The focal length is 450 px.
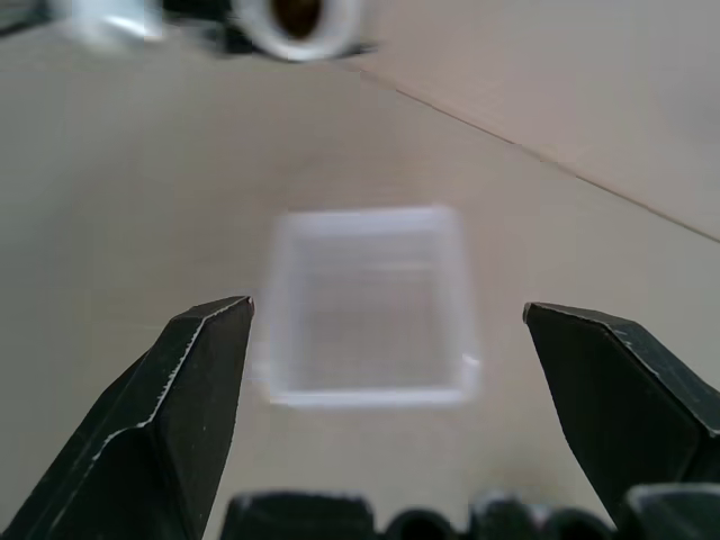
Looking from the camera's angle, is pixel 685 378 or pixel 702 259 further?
pixel 702 259

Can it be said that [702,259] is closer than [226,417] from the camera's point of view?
No

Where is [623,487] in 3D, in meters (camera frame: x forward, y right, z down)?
(0.070, 0.043, 0.035)

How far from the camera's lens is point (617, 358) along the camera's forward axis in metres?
0.07

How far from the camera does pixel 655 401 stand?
6.4cm

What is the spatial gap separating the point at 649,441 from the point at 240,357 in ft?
0.24

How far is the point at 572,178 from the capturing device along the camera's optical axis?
0.33 meters

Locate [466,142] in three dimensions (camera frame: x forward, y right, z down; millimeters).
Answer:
(363, 90, -104)

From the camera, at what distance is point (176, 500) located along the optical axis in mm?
63

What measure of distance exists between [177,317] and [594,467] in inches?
3.03

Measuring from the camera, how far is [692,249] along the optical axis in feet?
0.93

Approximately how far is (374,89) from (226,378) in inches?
15.13

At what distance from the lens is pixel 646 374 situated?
0.07m

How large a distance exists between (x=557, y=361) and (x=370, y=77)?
39.5cm

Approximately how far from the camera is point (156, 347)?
0.227ft

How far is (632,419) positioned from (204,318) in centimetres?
7.0

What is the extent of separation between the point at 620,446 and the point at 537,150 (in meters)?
0.32

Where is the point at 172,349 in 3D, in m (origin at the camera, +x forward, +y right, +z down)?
(0.068, -0.028, 0.012)

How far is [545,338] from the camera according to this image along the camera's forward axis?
9.4 cm

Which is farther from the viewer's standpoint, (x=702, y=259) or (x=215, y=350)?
(x=702, y=259)

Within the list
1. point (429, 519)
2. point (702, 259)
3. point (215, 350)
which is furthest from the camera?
point (702, 259)

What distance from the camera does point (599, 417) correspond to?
0.248ft

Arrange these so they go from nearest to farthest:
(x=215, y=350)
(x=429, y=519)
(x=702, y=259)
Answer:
(x=429, y=519) → (x=215, y=350) → (x=702, y=259)
